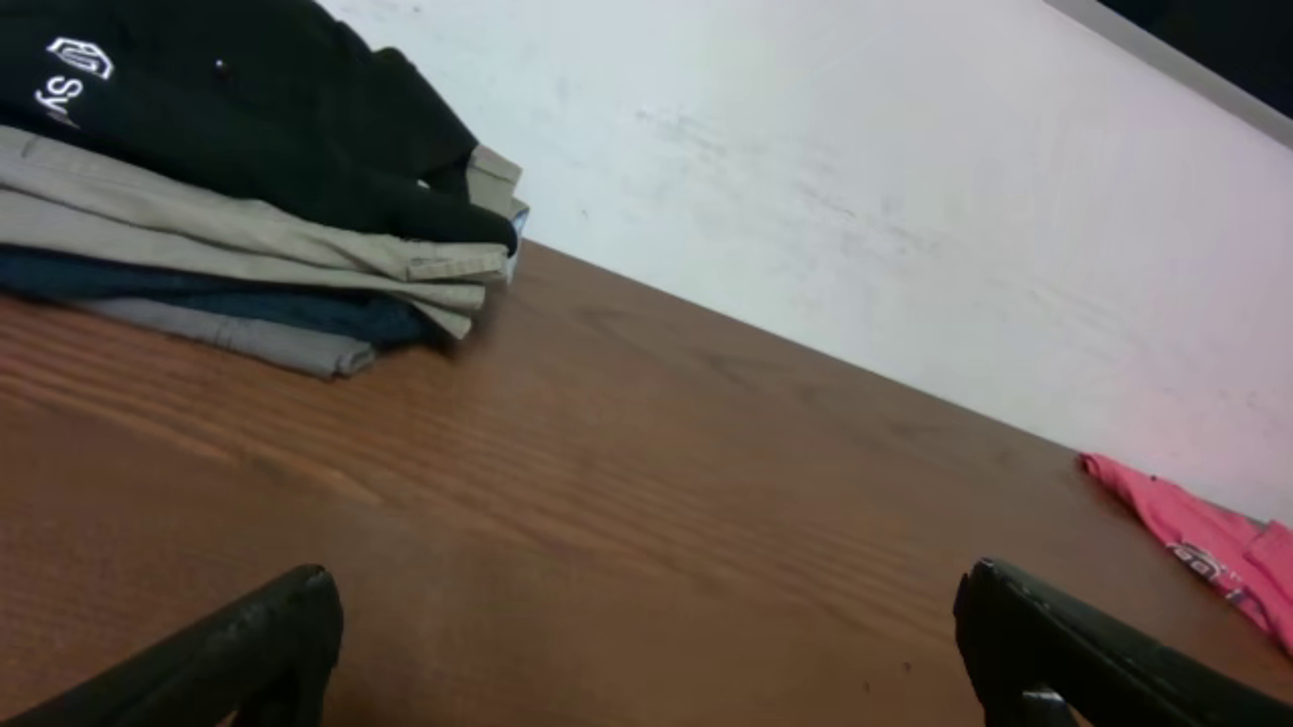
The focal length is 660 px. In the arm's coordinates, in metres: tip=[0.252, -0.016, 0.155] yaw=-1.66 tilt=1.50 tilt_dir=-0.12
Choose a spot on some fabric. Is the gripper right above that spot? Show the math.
Fabric: at (320, 354)
Spot straight below the gripper: below the picture
Error right in the picture ≈ -0.118 m
Error up in the picture ≈ 0.225 m
Picture right, in the arm's axes = (cos(yaw), sin(yaw)) = (cos(-1.66), sin(-1.66)) = (-0.089, -0.996)
Picture up, in the arm's axes = (-sin(yaw), cos(yaw)) = (0.996, -0.089)
Move = error right * picture right + error up * picture up = -0.118 * (-0.089, -0.996) + 0.225 * (0.996, -0.089) = (0.235, 0.098) m
Goal = tip + move = (0.252, -0.016) + (0.235, 0.098) = (0.487, 0.082) m
Distance to move = sqrt(0.235^2 + 0.098^2) = 0.255 m
Lined up (within 0.02 m)? 0.255 >= 0.02, so no
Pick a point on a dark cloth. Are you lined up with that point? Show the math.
Dark cloth: at (249, 101)
Spot straight below the gripper: below the picture
Error right in the picture ≈ -0.198 m
Error up in the picture ≈ 0.287 m
Picture right, in the arm's axes = (cos(yaw), sin(yaw)) = (cos(-1.66), sin(-1.66)) = (-0.089, -0.996)
Picture up, in the arm's axes = (-sin(yaw), cos(yaw)) = (0.996, -0.089)
Move = error right * picture right + error up * picture up = -0.198 * (-0.089, -0.996) + 0.287 * (0.996, -0.089) = (0.303, 0.172) m
Goal = tip + move = (0.252, -0.016) + (0.303, 0.172) = (0.555, 0.156) m
Distance to move = sqrt(0.303^2 + 0.172^2) = 0.348 m
Lined up (within 0.02 m)? 0.348 >= 0.02, so no
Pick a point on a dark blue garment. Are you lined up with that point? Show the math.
Dark blue garment: at (47, 275)
Spot straight below the gripper: below the picture
Error right in the picture ≈ -0.232 m
Error up in the picture ≈ 0.206 m
Picture right, in the arm's axes = (cos(yaw), sin(yaw)) = (cos(-1.66), sin(-1.66)) = (-0.089, -0.996)
Picture up, in the arm's axes = (-sin(yaw), cos(yaw)) = (0.996, -0.089)
Move = error right * picture right + error up * picture up = -0.232 * (-0.089, -0.996) + 0.206 * (0.996, -0.089) = (0.226, 0.213) m
Goal = tip + move = (0.252, -0.016) + (0.226, 0.213) = (0.478, 0.197) m
Distance to move = sqrt(0.226^2 + 0.213^2) = 0.311 m
Lined up (within 0.02 m)? 0.311 >= 0.02, so no
